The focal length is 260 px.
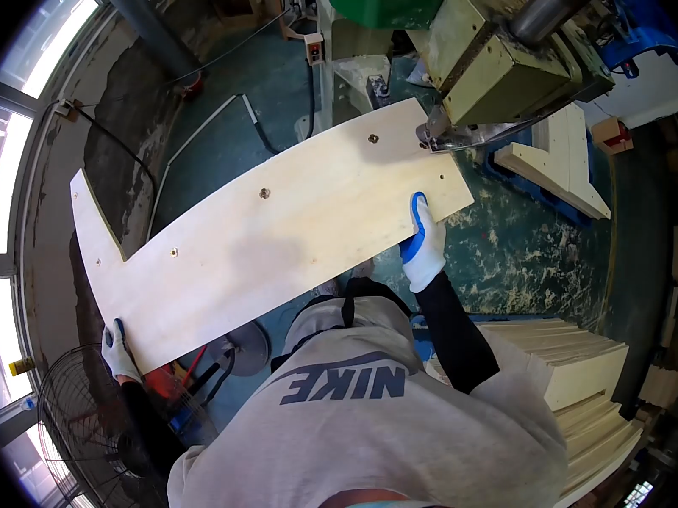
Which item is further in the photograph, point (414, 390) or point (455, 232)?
point (455, 232)

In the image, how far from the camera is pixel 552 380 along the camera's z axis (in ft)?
1.979

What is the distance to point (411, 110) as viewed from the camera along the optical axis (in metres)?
0.395

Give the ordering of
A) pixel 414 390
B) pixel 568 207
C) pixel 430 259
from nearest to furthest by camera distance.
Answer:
1. pixel 414 390
2. pixel 430 259
3. pixel 568 207

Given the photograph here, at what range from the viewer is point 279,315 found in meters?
1.398

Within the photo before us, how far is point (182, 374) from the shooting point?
137.5 cm

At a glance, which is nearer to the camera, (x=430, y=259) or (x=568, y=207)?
(x=430, y=259)

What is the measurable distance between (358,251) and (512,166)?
138.6 cm

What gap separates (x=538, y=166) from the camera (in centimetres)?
109.6

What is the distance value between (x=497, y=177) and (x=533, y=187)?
288mm

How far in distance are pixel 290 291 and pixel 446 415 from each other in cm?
28.5

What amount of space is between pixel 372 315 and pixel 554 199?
1701mm

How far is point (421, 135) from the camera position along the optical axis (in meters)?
0.385

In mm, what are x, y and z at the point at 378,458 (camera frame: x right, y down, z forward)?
(30, 169, 163)

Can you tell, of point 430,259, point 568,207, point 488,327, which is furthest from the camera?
point 568,207

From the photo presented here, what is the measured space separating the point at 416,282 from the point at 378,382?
180 mm

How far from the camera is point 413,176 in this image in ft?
1.311

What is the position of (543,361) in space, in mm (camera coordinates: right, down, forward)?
(758, 403, 680)

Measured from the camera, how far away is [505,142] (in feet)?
4.046

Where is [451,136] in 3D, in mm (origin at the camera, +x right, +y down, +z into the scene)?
(186, -198, 373)

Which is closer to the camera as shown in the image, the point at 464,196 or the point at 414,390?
the point at 414,390

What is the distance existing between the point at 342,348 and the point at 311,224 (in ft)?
0.647

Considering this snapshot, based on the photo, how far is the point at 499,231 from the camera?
1416 millimetres
